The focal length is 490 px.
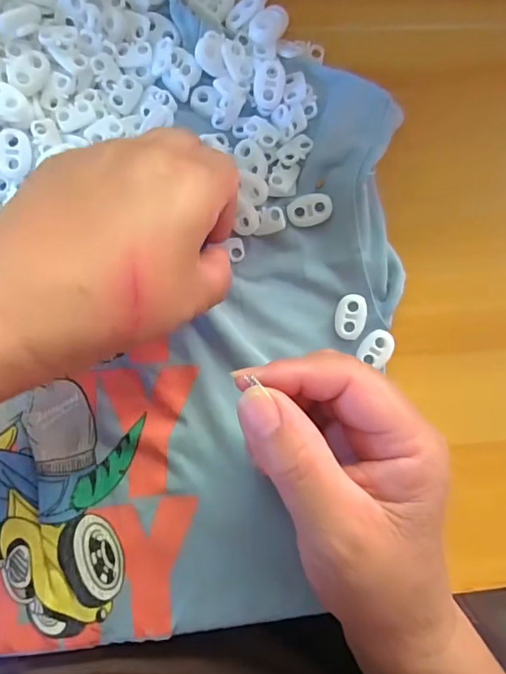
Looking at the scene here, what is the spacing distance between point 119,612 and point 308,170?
231 millimetres

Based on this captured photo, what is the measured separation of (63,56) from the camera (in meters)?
0.234

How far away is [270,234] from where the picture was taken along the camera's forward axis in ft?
0.800

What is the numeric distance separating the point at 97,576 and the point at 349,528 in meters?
0.130

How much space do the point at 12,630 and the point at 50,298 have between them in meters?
0.172

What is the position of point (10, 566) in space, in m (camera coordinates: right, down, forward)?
(-0.112, 0.106, 0.222)

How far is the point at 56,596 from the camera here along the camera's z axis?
8.76 inches

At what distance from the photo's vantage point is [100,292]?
0.150 metres

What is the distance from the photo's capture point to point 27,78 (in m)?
0.228

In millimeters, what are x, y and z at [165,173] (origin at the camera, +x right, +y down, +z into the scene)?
(-31, -57, 169)

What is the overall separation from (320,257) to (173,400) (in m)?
0.101

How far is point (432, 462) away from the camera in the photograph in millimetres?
168

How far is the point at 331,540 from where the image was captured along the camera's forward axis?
0.160 m

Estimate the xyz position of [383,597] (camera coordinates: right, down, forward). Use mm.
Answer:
(45, 89, 165)

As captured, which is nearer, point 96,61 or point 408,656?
point 408,656

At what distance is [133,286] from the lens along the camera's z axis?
0.156m

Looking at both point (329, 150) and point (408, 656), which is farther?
point (329, 150)

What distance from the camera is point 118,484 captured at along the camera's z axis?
23.1cm

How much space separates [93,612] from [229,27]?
11.58 inches

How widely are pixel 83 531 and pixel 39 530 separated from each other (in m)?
0.020
